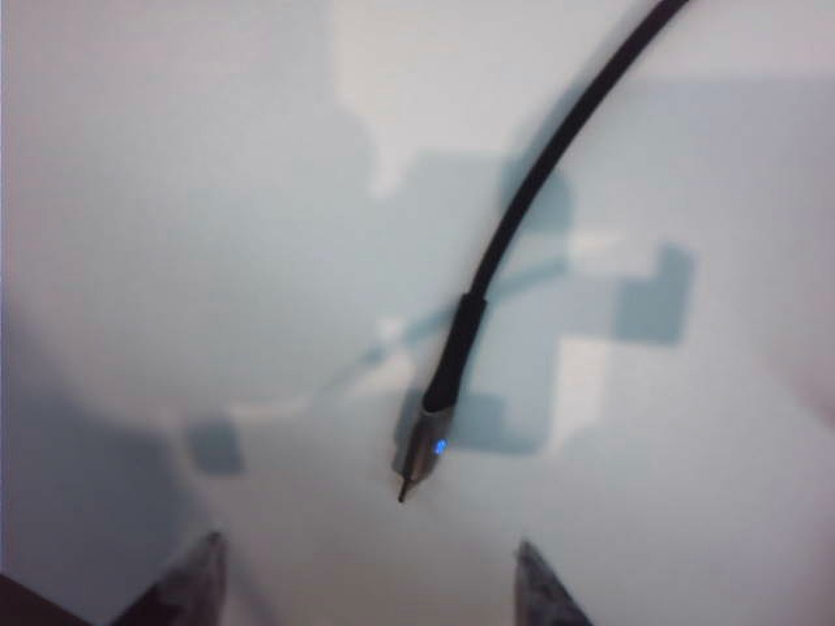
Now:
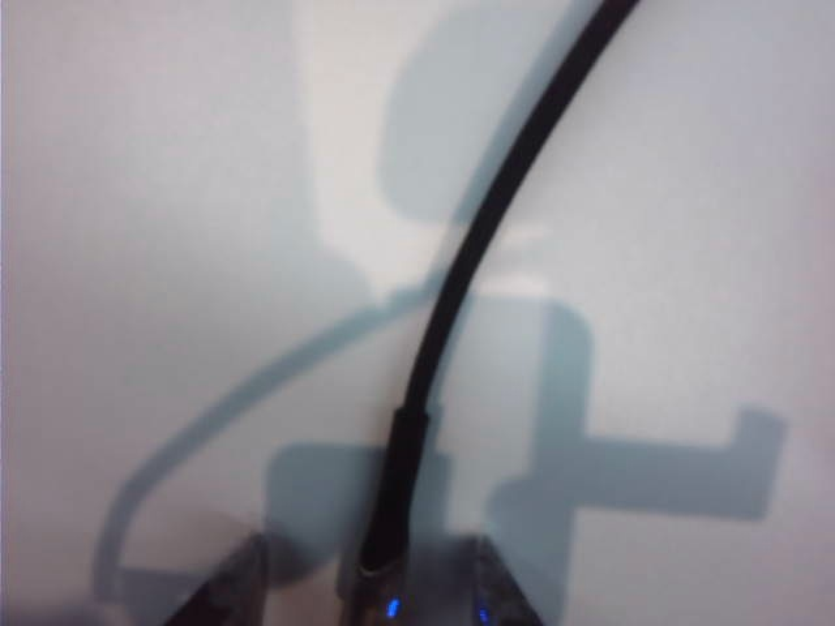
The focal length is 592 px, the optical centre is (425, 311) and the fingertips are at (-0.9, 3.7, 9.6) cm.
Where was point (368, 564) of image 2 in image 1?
[427, 407]
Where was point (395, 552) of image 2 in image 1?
[447, 404]
